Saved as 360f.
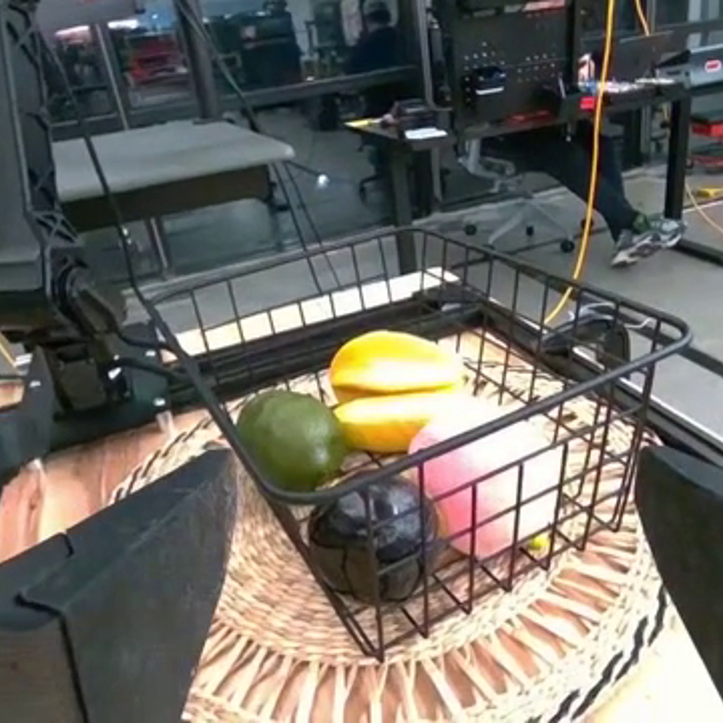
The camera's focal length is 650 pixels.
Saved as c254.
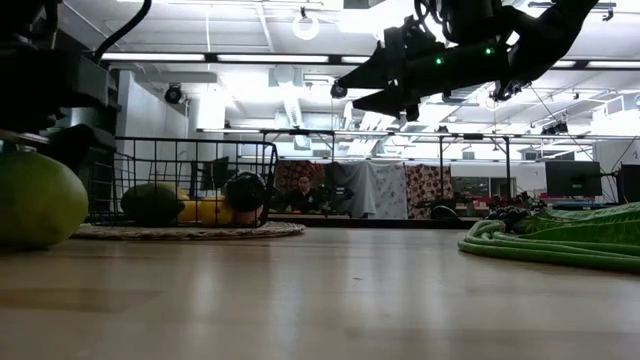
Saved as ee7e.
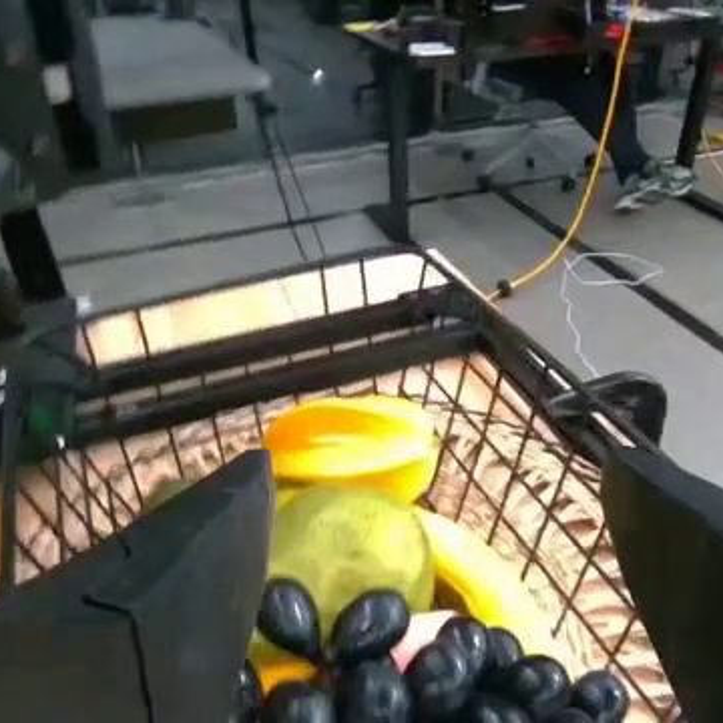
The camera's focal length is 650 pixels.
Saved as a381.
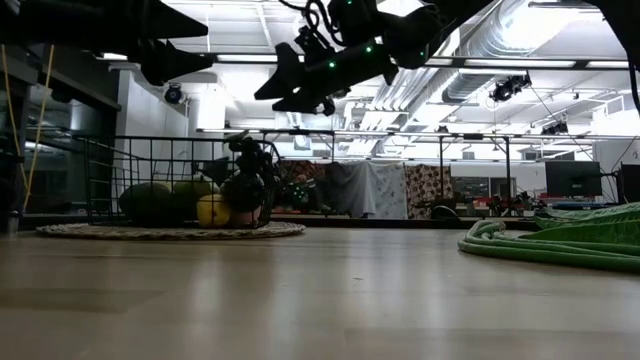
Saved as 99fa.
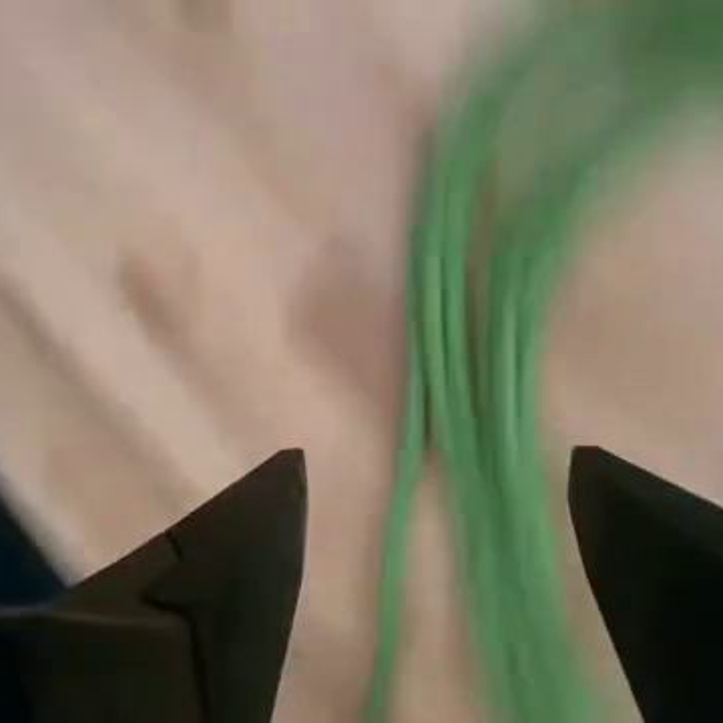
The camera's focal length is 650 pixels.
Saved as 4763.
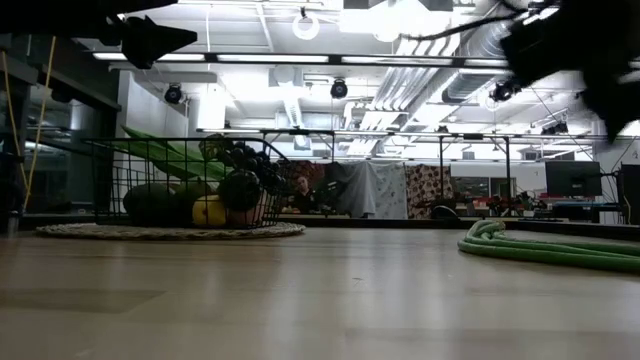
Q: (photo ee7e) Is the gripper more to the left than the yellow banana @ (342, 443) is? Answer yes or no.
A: no
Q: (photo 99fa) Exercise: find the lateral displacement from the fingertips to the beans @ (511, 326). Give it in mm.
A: right by 26 mm
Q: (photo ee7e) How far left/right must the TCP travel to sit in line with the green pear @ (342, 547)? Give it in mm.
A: left by 29 mm
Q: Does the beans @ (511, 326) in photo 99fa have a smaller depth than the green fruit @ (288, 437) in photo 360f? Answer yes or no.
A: yes
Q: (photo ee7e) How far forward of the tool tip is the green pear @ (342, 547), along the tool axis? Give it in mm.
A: 121 mm
